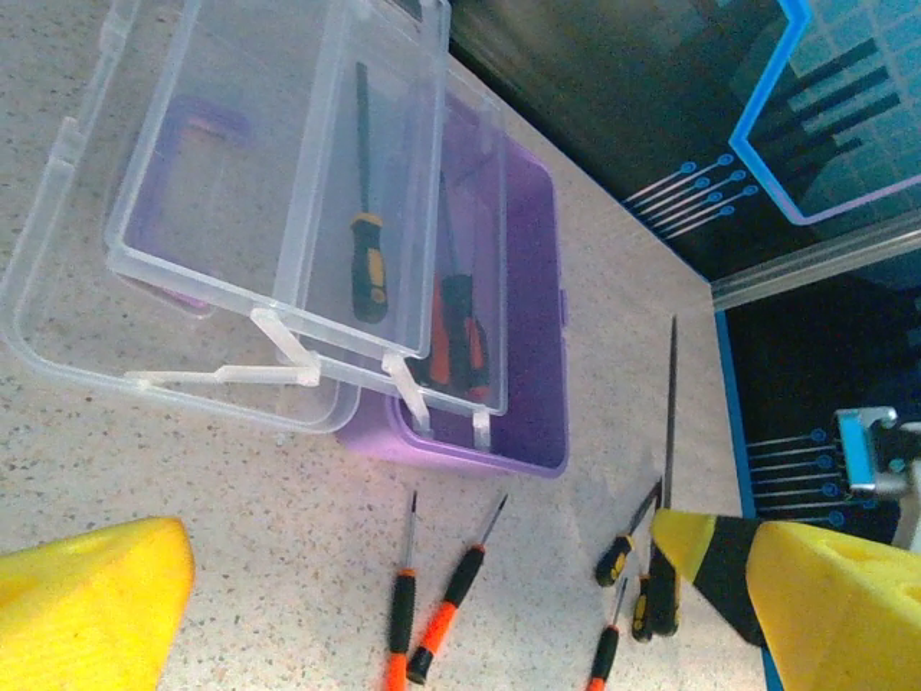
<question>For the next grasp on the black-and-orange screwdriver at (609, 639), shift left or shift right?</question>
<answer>right</answer>
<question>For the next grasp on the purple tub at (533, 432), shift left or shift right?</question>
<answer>right</answer>
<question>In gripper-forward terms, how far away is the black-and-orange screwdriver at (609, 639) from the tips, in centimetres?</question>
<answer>23.3 cm</answer>
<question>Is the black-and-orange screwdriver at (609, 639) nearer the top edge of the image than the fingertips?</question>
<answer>no</answer>
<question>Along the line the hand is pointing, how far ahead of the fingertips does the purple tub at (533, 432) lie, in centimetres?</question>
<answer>26.7 cm</answer>
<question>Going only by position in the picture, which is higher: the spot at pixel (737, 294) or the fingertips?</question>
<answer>the spot at pixel (737, 294)</answer>
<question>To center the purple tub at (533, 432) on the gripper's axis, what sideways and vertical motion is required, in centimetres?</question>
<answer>4.6 cm right / 16.8 cm down</answer>
